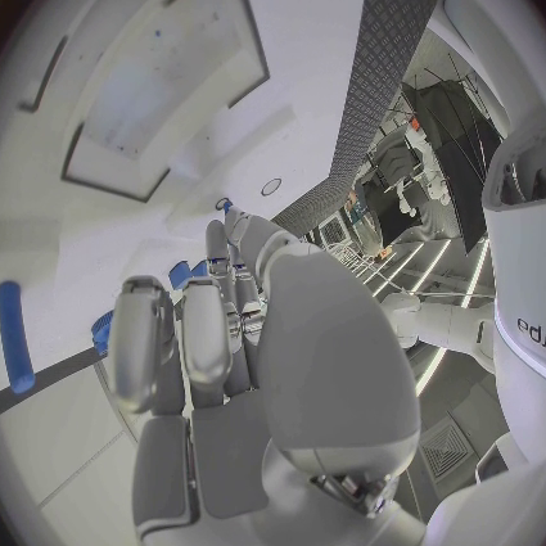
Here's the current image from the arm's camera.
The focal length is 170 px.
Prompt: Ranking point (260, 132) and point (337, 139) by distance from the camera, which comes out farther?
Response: point (337, 139)

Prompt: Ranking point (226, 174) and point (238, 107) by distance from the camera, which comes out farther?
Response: point (226, 174)

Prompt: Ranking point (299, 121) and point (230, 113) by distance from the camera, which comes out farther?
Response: point (299, 121)

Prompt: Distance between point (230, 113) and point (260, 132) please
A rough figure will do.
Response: roughly 0.03 m

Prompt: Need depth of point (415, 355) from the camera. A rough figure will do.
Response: roughly 2.57 m

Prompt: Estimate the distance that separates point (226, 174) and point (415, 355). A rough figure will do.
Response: roughly 4.02 m

